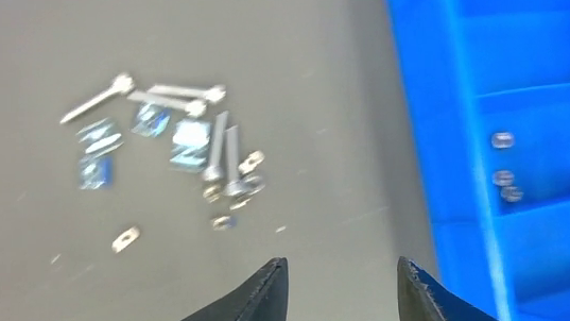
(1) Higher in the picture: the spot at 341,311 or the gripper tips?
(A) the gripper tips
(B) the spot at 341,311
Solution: A
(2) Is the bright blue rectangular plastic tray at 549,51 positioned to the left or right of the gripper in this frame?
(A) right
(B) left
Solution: A
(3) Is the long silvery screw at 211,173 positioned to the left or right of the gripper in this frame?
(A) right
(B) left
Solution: B
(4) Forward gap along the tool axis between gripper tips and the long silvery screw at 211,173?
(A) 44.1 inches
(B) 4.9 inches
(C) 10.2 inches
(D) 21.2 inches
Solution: B
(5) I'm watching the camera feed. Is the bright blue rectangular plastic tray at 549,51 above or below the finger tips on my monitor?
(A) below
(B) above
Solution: B
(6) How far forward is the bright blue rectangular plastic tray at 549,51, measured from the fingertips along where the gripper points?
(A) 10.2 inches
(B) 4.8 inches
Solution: A
